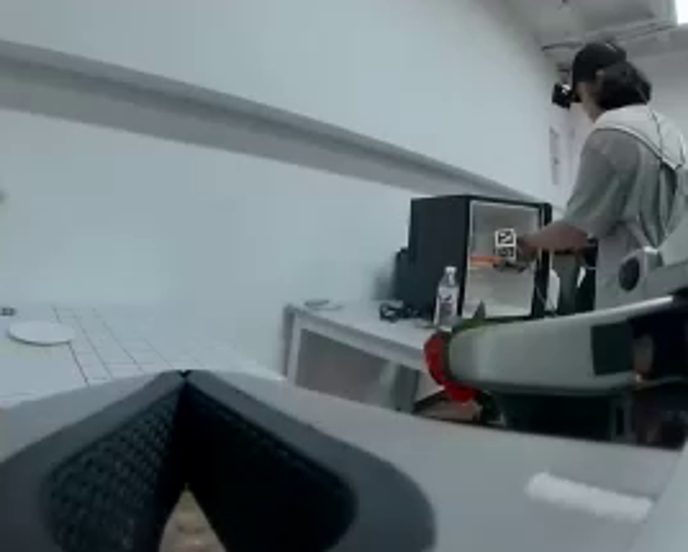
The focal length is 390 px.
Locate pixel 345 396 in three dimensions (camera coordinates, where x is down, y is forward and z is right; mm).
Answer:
(563, 1899, 21)

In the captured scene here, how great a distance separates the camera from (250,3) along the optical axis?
1087mm

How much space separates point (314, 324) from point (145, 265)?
2.174 feet

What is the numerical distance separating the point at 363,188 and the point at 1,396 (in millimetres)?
1623

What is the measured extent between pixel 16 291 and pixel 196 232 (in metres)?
0.59

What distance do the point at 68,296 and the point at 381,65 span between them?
5.216ft

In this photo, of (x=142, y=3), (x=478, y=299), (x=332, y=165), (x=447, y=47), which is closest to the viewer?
(x=142, y=3)

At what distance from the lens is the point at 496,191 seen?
112.33 inches

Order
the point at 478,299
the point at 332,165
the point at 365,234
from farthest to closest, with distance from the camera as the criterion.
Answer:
1. the point at 365,234
2. the point at 332,165
3. the point at 478,299

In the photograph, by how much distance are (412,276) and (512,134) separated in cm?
193.5

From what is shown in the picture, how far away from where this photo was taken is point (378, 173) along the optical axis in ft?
6.20

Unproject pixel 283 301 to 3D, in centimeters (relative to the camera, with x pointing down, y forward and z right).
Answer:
(10.3, 153.4, -22.8)

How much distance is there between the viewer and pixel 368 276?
191.3 centimetres

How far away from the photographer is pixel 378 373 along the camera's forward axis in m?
2.07

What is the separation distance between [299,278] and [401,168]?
86.6 centimetres

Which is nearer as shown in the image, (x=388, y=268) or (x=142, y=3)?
(x=142, y=3)

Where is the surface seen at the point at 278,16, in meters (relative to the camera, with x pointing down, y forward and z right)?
(-0.912, 1.183, -0.175)

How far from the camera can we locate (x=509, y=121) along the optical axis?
9.554 feet

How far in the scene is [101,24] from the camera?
2.382 ft

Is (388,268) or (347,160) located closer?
(347,160)

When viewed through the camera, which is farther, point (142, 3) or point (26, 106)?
point (142, 3)

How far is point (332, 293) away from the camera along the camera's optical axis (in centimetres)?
173.8

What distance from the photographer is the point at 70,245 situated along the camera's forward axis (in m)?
0.90
